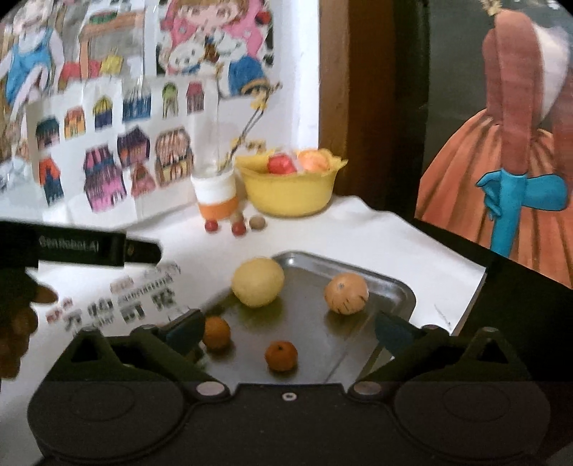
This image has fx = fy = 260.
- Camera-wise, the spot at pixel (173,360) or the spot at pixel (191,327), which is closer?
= spot at pixel (173,360)
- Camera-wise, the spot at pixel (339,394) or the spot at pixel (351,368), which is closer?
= spot at pixel (339,394)
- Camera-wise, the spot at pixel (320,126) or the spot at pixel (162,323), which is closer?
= spot at pixel (162,323)
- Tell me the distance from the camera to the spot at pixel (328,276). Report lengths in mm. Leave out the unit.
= 350
